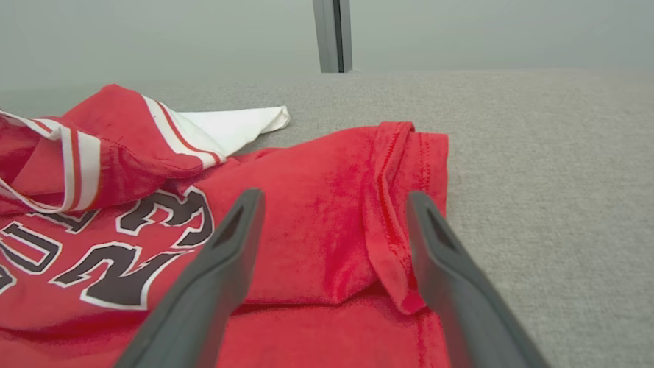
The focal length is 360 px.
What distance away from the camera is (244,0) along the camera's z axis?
660mm

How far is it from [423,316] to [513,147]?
0.513ft

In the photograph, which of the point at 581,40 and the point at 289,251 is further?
the point at 581,40

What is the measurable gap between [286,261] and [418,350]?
0.229 feet

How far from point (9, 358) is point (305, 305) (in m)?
0.127

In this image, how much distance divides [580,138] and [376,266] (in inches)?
8.05

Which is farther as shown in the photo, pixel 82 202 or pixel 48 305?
pixel 82 202

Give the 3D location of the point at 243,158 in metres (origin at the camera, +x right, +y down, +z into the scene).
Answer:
(-0.057, -0.018, 0.252)

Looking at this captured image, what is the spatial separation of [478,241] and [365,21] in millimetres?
572

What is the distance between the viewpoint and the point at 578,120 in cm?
27.5

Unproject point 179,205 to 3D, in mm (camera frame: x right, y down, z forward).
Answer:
(-92, 13, 227)

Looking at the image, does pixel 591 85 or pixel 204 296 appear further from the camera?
pixel 591 85

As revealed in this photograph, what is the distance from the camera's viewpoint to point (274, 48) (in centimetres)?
70.7

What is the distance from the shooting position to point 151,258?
189 mm

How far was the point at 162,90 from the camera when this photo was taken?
416 millimetres

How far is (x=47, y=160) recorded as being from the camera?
0.231 metres

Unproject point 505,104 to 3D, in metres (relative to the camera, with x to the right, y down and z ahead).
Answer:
(0.156, -0.069, 0.306)

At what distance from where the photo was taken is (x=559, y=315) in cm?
15.5

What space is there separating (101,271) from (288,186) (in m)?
0.109

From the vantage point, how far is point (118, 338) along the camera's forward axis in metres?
0.166

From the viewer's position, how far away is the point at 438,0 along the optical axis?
61.0cm

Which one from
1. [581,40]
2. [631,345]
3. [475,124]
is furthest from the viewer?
[581,40]

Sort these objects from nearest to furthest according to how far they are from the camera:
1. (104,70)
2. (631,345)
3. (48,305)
(631,345), (48,305), (104,70)
